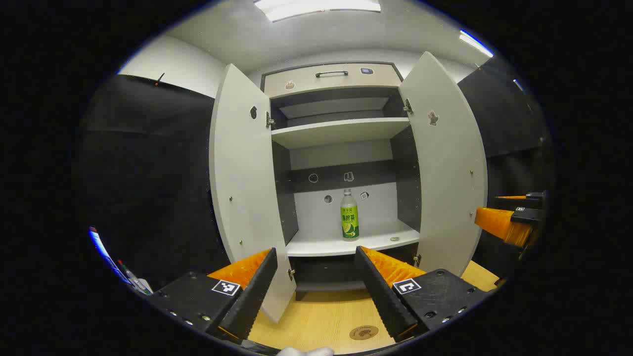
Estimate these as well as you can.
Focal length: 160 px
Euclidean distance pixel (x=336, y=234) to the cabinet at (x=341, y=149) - 42.8 cm
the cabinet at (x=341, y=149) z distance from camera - 70.9 cm
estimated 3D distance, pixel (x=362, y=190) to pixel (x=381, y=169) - 14.5 cm
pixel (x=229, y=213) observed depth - 24.9 cm
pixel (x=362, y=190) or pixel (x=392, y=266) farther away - pixel (x=362, y=190)
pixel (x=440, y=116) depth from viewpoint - 26.1 cm
